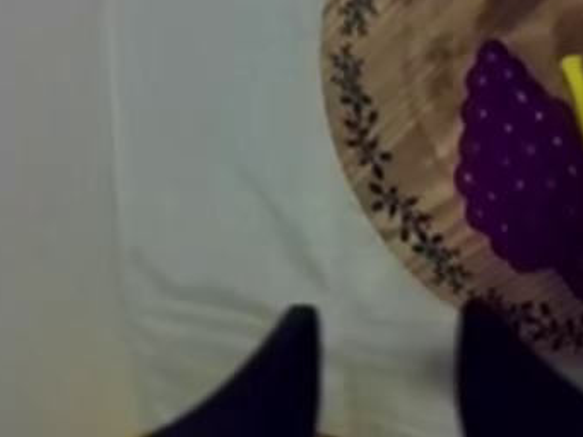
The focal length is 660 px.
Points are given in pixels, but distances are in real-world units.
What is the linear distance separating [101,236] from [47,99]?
0.124 meters

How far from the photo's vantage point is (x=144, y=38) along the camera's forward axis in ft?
1.620

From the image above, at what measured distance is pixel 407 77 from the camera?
36.8 centimetres

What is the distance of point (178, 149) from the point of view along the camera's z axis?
0.492 m

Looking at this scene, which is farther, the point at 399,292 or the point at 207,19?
the point at 207,19

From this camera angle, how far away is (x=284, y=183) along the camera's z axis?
1.445ft

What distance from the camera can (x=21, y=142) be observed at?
472mm

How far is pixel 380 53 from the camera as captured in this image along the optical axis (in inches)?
14.68

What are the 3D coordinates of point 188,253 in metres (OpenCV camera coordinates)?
(-0.079, 0.027, 0.506)

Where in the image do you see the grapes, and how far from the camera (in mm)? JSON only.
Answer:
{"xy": [530, 180], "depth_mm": 293}

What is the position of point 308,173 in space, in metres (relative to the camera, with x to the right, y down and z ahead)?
(0.011, -0.029, 0.429)

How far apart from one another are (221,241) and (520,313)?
0.735 feet

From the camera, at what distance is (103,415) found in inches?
21.95

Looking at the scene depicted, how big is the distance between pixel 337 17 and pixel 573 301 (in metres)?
0.212

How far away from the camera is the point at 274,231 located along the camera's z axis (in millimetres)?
453

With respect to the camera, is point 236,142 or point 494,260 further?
point 236,142

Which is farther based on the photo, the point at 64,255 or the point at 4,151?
the point at 64,255

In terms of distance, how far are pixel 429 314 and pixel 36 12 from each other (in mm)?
360
